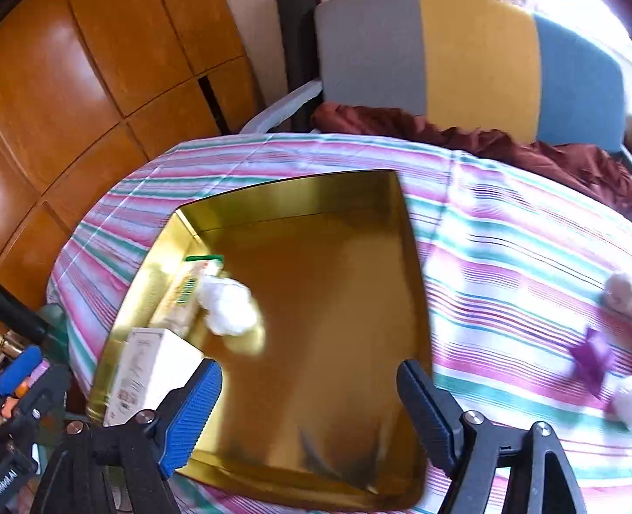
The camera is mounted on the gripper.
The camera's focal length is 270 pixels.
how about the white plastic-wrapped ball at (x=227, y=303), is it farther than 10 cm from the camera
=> yes
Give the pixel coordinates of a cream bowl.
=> There isn't a cream bowl in this view.
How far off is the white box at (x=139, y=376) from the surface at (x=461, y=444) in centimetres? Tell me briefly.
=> It comes to 20.7 cm.
